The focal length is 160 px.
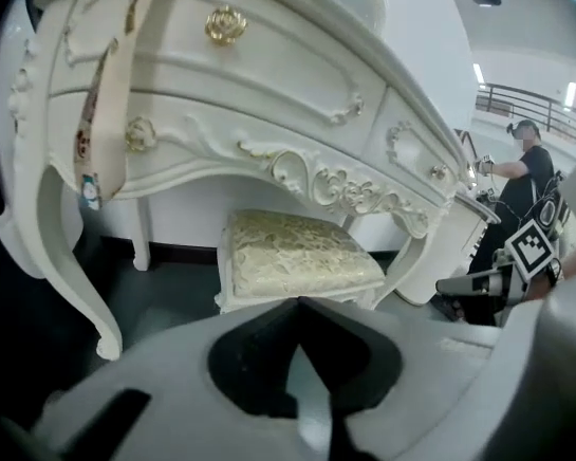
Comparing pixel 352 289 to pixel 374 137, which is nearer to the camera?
pixel 374 137

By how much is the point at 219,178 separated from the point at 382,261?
132.5 cm

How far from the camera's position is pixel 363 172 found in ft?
0.697

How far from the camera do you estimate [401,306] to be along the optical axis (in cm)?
85.0

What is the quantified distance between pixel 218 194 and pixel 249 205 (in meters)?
0.134

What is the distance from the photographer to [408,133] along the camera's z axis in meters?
0.194

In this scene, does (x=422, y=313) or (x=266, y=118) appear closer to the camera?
(x=266, y=118)

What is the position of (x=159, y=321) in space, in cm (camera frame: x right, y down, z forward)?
(-44.4, 32.0, 42.8)

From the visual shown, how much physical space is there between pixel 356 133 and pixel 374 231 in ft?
3.295

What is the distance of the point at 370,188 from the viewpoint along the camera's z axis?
229 mm

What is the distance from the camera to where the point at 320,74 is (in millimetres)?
119

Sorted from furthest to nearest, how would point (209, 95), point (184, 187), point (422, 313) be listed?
1. point (422, 313)
2. point (184, 187)
3. point (209, 95)

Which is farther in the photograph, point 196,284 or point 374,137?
point 196,284

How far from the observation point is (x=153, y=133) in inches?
3.69

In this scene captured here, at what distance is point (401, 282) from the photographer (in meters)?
0.525

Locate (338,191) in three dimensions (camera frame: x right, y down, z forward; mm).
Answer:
(70, -53, 211)

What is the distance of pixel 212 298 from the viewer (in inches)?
23.33

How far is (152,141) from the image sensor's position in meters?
0.096

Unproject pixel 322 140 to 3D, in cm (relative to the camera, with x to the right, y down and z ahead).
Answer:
(4.1, -10.6, 17.0)

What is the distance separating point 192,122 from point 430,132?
0.353m

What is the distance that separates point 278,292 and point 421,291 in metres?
1.104

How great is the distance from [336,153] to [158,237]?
2.404 feet

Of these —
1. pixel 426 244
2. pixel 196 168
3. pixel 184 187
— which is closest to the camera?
pixel 196 168
